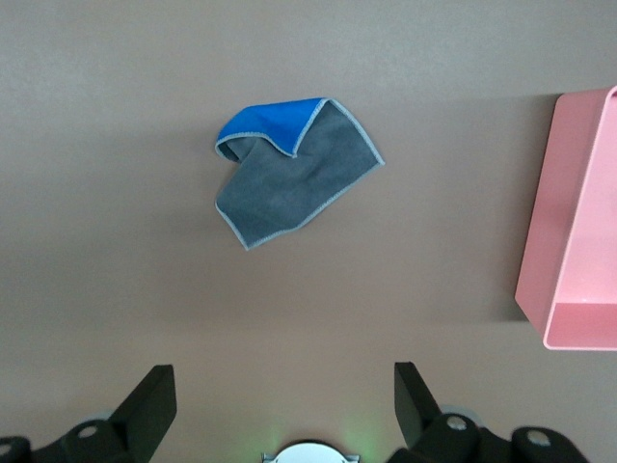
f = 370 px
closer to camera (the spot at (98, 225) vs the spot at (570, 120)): spot at (570, 120)
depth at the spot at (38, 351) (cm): 64.1
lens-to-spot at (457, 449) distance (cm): 9.4
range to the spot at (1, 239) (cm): 56.7
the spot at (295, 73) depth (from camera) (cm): 46.8
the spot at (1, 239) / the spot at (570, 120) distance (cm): 80.3
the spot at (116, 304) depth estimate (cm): 60.1
